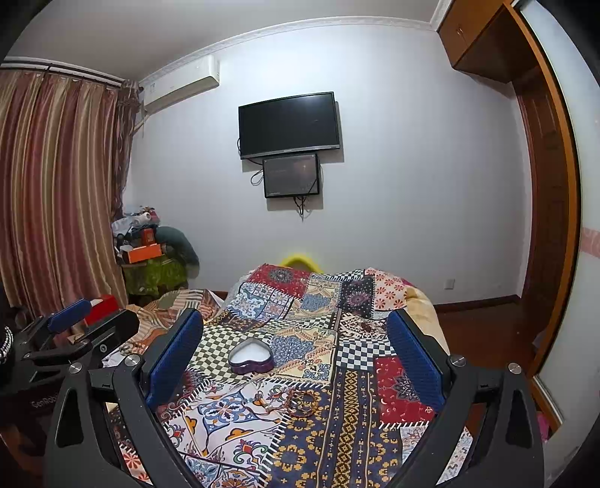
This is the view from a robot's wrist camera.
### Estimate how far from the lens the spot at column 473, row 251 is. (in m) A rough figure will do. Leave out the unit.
1.4

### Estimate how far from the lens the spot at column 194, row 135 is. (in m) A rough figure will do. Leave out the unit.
1.7

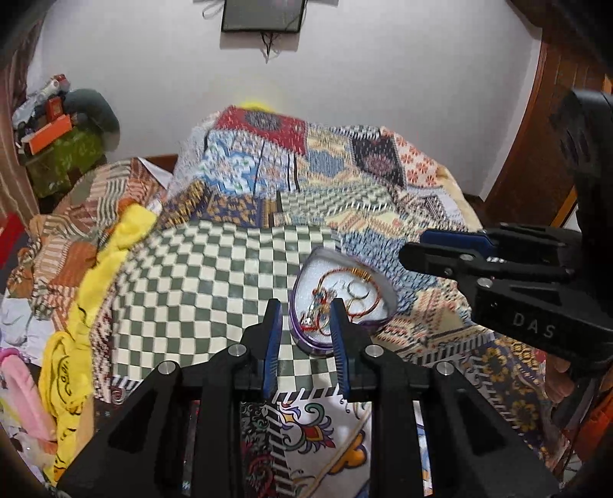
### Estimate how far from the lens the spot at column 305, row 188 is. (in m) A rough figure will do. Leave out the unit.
0.5

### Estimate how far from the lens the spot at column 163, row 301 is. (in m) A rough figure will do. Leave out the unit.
0.2

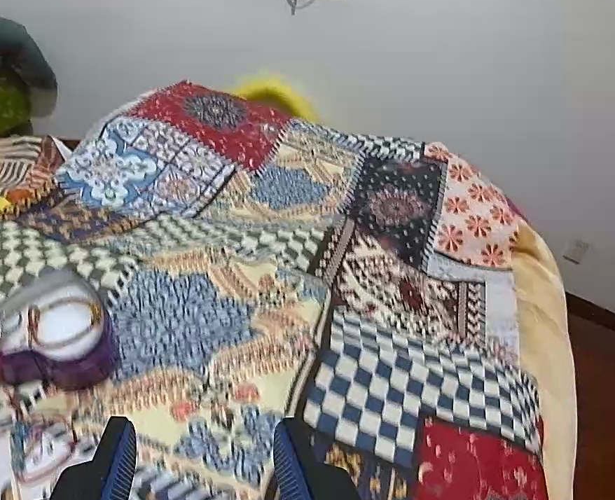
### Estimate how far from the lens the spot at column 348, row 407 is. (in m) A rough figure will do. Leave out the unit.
0.3

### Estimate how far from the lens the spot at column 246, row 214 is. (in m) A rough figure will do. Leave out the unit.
0.6

